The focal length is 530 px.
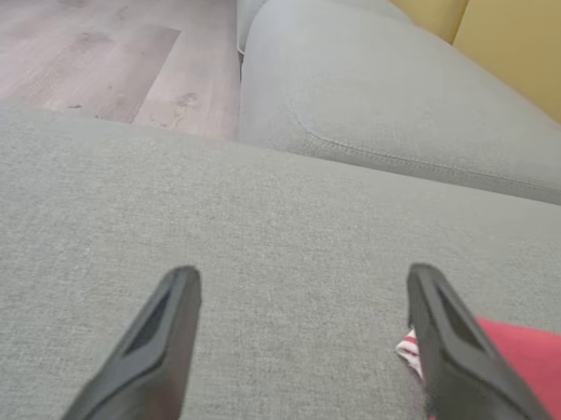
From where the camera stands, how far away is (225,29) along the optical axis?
2.557 meters

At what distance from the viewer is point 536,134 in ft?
2.618

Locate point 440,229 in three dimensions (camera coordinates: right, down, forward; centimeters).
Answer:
(11.8, 1.4, 38.3)

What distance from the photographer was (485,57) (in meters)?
1.412

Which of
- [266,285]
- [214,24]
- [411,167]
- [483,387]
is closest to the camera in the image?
[483,387]

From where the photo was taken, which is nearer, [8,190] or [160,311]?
[160,311]

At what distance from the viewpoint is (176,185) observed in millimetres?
358

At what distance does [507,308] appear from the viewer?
31.1 centimetres

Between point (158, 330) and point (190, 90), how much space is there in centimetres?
167.0

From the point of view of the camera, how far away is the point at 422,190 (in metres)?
0.460

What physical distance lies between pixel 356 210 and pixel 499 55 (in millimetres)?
1155

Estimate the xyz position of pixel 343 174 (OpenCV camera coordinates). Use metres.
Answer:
(0.054, -0.030, 0.450)

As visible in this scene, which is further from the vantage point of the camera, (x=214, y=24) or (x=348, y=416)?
(x=214, y=24)

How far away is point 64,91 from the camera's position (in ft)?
4.765

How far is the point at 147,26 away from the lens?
2.244m

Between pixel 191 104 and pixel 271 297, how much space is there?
1.386 m

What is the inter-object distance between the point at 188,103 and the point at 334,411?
1466 millimetres

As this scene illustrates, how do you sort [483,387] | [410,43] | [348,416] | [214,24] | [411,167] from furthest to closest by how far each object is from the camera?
[214,24] → [410,43] → [411,167] → [348,416] → [483,387]

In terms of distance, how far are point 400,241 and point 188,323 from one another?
276 millimetres

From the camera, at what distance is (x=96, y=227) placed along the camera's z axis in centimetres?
29.6

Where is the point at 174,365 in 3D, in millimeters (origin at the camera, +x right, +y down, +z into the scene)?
(-17, 25, 85)

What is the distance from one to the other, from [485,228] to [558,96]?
818 millimetres
